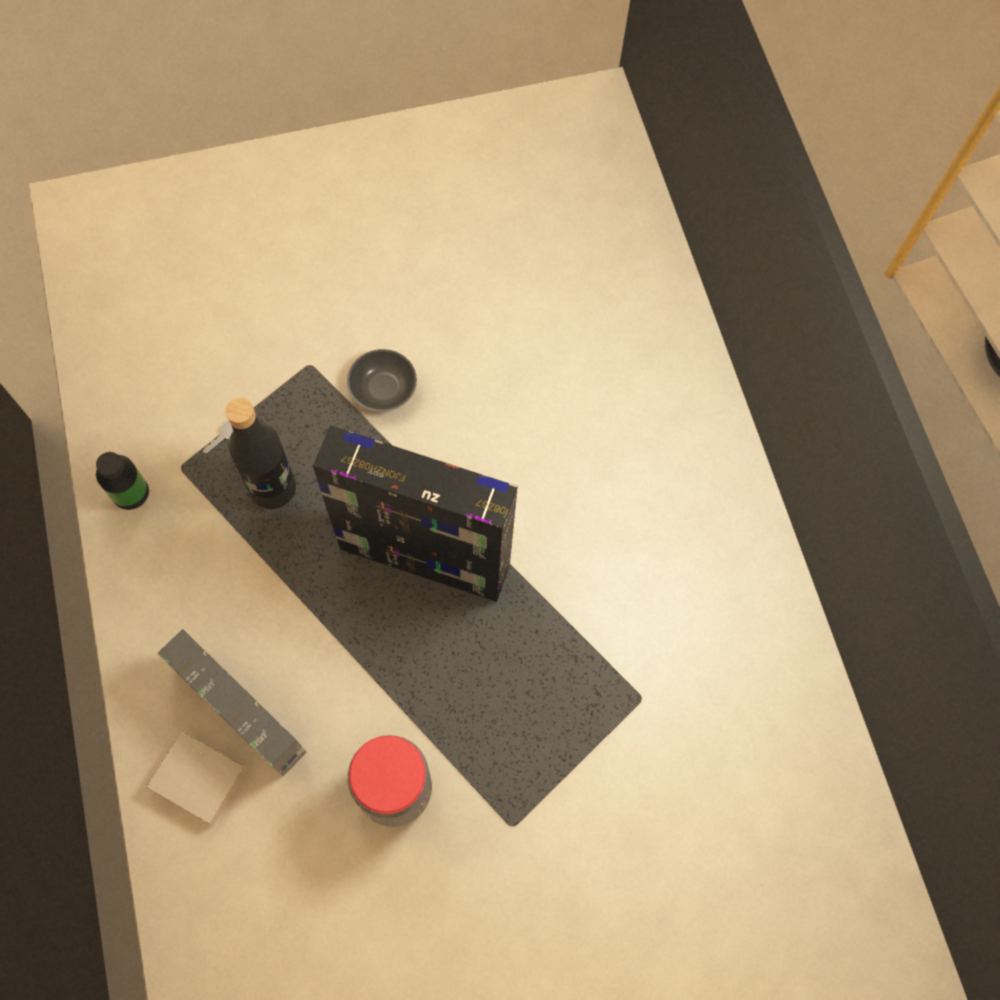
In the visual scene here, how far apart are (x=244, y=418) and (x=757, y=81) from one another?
671 mm

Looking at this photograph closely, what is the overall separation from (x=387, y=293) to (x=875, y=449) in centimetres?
71.1

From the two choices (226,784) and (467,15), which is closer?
(226,784)

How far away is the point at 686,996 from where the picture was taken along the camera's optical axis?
130.1 centimetres

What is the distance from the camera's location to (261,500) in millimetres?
1466

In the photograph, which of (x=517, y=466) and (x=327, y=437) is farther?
(x=517, y=466)

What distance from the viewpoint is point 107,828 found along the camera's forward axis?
2.019 metres

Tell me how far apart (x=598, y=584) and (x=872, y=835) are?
0.433 m

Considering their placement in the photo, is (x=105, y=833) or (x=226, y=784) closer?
(x=226, y=784)

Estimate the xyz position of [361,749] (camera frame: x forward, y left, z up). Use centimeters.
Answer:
(126.8, 14.9, -26.9)

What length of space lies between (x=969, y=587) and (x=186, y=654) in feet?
2.737

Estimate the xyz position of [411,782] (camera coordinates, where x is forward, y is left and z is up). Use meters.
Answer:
(1.257, 0.095, -0.302)

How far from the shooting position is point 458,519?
3.999 ft

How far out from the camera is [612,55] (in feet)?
8.646

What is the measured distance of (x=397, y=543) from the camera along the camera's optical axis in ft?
4.489

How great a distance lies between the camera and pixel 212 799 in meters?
1.343

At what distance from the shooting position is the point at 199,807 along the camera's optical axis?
4.396ft

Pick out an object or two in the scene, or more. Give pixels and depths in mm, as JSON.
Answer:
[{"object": "key", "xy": [221, 437], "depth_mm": 1523}, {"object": "bowl", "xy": [381, 380], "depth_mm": 1558}]
